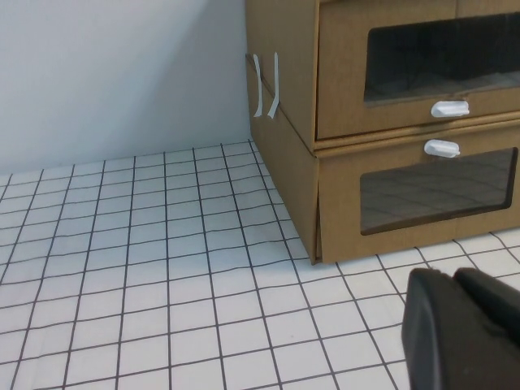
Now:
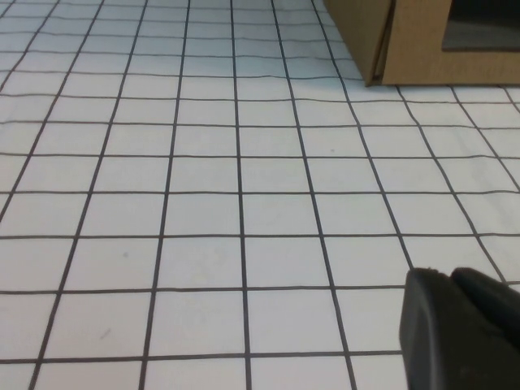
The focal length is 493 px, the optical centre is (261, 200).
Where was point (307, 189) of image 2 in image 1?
[276, 380]
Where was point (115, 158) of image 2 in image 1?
[128, 377]
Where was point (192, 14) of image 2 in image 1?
[170, 211]
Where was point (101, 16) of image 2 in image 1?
[98, 228]
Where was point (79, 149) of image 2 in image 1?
[99, 373]
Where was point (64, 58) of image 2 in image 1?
[74, 280]
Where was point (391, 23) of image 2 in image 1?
[319, 225]
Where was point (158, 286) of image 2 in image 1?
out of view
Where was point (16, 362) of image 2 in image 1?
out of view
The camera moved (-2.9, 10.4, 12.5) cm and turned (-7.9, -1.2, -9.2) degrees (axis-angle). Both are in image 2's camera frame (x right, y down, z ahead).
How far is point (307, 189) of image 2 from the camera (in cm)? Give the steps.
In image 1: (276, 380)
Lens distortion: small
Without the rotation = (276, 380) rotated by (7.9, 1.2, 9.2) degrees = (263, 307)
Shift in y = 307 - 189 = 118 px
Pixels from centre = 307 - 200 = 107 px
Depth = (focal length * move down - pixels from centre * move ahead) / shift = (493 * 10.4 - 107 * 12.5) / 118 = (5127.2 - 1337.5) / 118 = 3789.7 / 118 = 32.1 cm
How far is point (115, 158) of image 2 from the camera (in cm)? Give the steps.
In image 1: (128, 377)
Lens distortion: small
Without the rotation = (128, 377) rotated by (7.9, 1.2, 9.2) degrees = (123, 282)
Shift in y = 282 - 158 = 124 px
Pixels from centre = 282 - 200 = 82 px
Depth = (focal length * move down - pixels from centre * move ahead) / shift = (493 * 10.4 - 82 * 12.5) / 124 = (5127.2 - 1025) / 124 = 4102.2 / 124 = 33.1 cm
